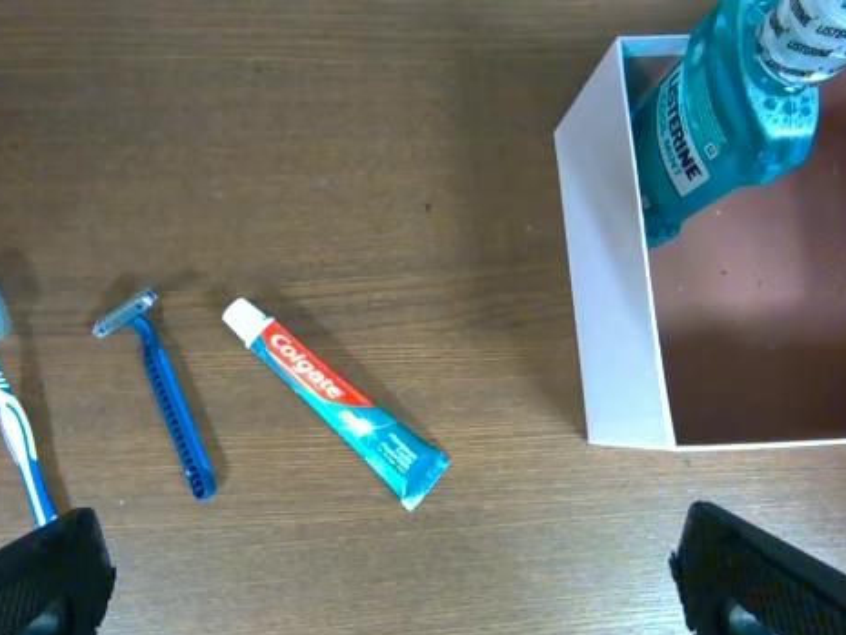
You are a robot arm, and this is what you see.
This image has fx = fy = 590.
Q: Which side of the blue bottle located at [726, 119] would I tap, left or right as seen in the image, to move it farther from the toothpaste tube?
A: left
Q: Measuring sideways from the blue bottle located at [726, 119], which edge of the frame, right or left, could a ruler reach in the shortest distance?
A: right
Q: If this photo were rotated 180 degrees, which would then sit nearer the bottom edge, the blue bottle located at [726, 119] or the toothpaste tube?
A: the blue bottle
